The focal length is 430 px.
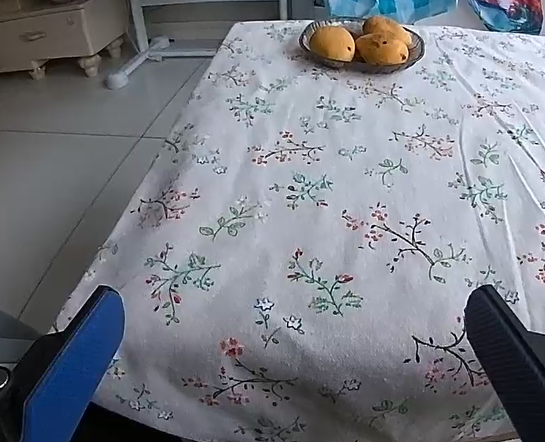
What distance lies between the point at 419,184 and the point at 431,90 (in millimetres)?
162

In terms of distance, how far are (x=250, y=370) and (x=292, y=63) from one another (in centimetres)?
34.8

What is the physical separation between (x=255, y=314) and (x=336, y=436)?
0.305ft

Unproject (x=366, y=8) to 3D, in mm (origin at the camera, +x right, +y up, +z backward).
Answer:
(259, 585, -1057)

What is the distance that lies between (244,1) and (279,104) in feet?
4.326

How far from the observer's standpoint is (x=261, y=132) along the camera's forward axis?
350 mm

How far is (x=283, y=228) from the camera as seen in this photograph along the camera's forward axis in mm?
266

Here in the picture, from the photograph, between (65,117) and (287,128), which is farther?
(65,117)

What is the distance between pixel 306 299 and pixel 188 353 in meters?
0.067

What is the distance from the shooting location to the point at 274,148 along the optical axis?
0.331 metres

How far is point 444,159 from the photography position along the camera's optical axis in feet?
1.027

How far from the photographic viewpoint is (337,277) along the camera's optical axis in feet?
0.764

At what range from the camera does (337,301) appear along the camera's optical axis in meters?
0.220

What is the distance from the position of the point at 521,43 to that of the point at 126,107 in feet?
3.857

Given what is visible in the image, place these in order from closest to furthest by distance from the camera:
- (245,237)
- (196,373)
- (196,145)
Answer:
1. (196,373)
2. (245,237)
3. (196,145)

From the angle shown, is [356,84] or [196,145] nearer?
[196,145]

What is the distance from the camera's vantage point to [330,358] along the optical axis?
201 mm

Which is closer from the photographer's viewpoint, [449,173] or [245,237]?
[245,237]

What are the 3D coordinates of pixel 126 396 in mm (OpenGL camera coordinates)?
(-83, -102, -219)

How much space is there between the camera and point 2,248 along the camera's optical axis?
865 millimetres

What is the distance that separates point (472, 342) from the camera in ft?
0.353

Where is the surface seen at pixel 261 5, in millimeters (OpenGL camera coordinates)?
(-50, 814, -1475)

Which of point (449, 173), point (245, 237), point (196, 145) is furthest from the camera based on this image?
point (196, 145)
